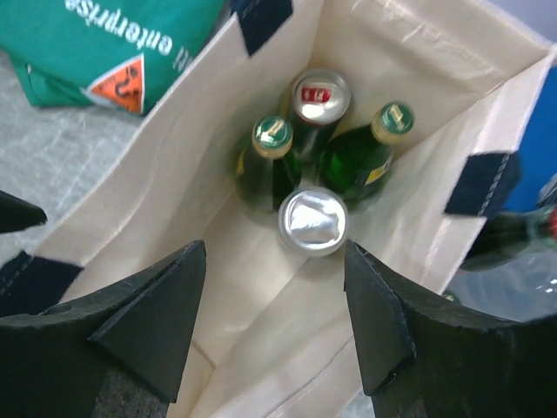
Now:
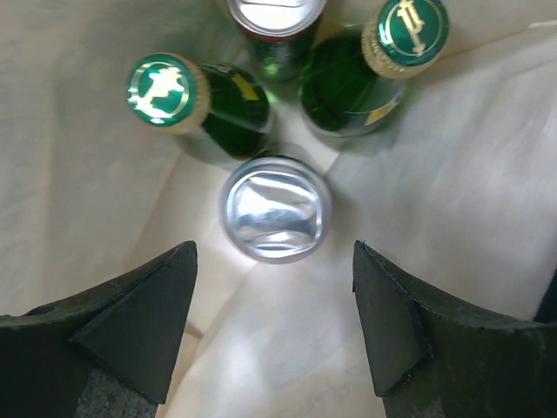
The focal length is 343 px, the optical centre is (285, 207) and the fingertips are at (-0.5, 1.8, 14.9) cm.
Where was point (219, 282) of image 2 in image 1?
[238, 315]
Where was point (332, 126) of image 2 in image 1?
[341, 189]
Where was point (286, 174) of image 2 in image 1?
[323, 196]
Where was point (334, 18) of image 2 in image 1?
[347, 122]
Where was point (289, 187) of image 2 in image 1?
[325, 203]
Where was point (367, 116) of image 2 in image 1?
[368, 175]
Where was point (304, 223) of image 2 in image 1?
[332, 227]
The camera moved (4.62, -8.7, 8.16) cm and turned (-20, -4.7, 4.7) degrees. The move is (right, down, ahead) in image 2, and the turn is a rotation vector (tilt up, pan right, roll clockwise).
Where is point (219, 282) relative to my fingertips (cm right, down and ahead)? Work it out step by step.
Match in image 1: (238, 315)
Lens distortion: small
Without the rotation = (238, 315) rotated by (20, 4.7, -4.7) degrees = (272, 194)
Disparity in y = 194 − 282 = -88 px
Pixels from centre = 194 − 207 = -13 px
Depth = (focal length × move down − pixels from centre × move ahead) / disparity = (343 × (-8.7) − (-13) × 8.16) / (-88) = (-2984.1 − (-106.08)) / (-88) = -2878.02 / (-88) = 32.7 cm
Right of the camera = (x − centre x) × depth / focal length = (219 − 285) × 32.7 / 343 = -6.3 cm
Down from the camera = (y − centre y) × depth / focal length = (282 − 207) × 32.7 / 343 = 7.2 cm
From the fingertips = (right, down, depth) − fingertips = (-6.3, 7.2, 32.7) − (-0.5, 1.8, 14.9) = (-5.8, 5.4, 17.8) cm
Between the fingers? no
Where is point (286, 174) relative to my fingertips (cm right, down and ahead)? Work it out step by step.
Match in image 1: (323, 196)
Lens distortion: small
Without the rotation = (323, 196) rotated by (20, 4.7, -4.7) degrees = (350, 64)
Disparity in y = 64 − 174 = -110 px
Pixels from centre = 64 − 207 = -143 px
Depth = (focal length × move down − pixels from centre × move ahead) / disparity = (343 × (-8.7) − (-143) × 8.16) / (-110) = (-2984.1 − (-1166.88)) / (-110) = -1817.22 / (-110) = 16.5 cm
Right of the camera = (x − centre x) × depth / focal length = (286 − 285) × 16.5 / 343 = 0.0 cm
Down from the camera = (y − centre y) × depth / focal length = (174 − 207) × 16.5 / 343 = -1.6 cm
From the fingertips = (right, down, depth) − fingertips = (0.0, -1.6, 16.5) − (-0.5, 1.8, 14.9) = (0.5, -3.4, 1.6) cm
Between the fingers? no
